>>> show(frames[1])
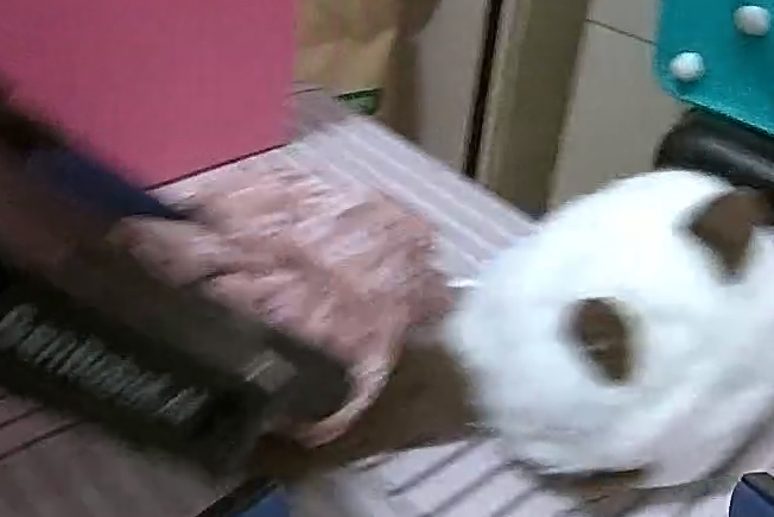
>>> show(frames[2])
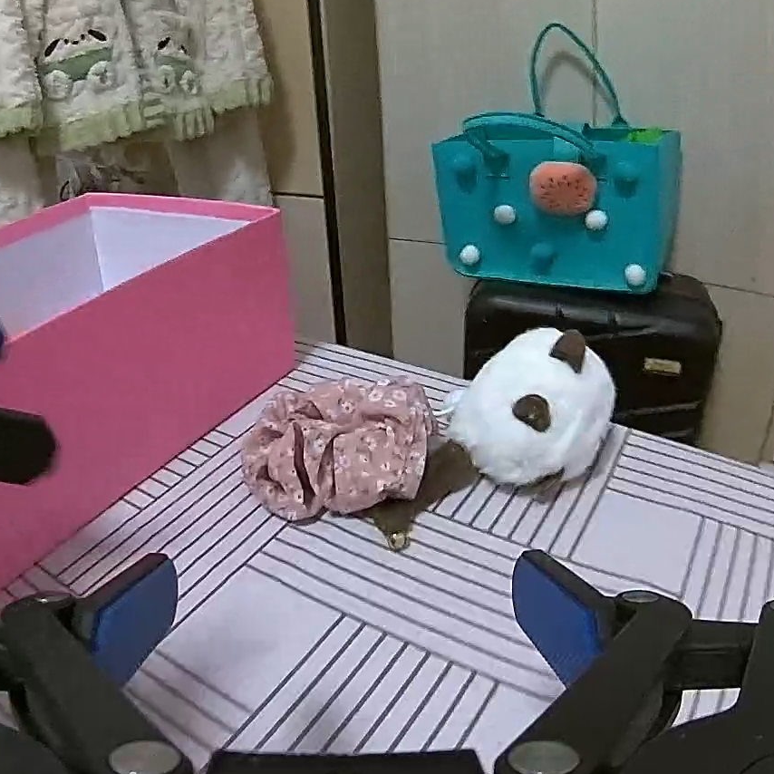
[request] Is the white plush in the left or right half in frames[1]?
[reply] right
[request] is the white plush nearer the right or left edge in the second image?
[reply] right
